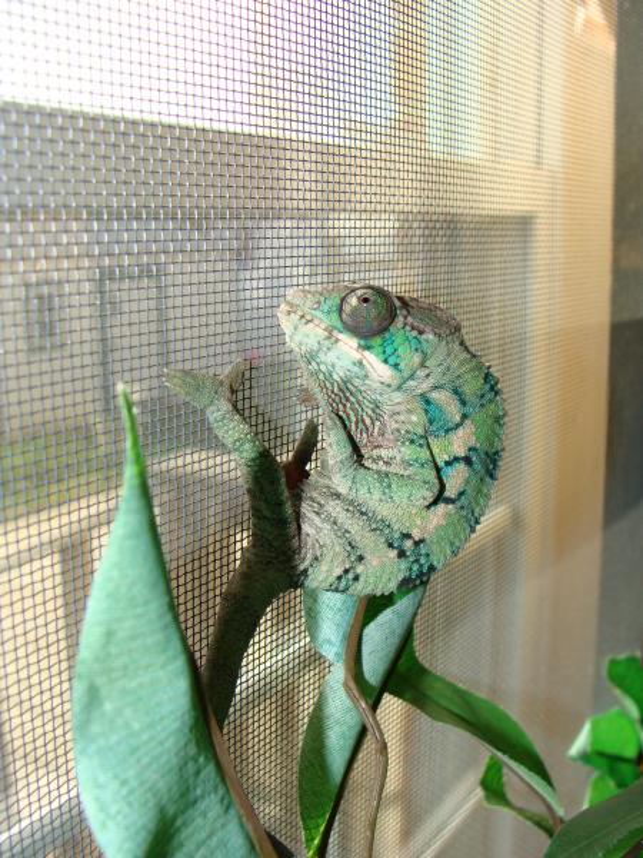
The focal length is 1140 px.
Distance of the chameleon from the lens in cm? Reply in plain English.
Measured from the camera, the chameleon is 20.6 cm away.
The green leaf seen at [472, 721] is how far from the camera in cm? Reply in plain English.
From the viewpoint of this photo, the green leaf seen at [472, 721] is 23.1 cm away.
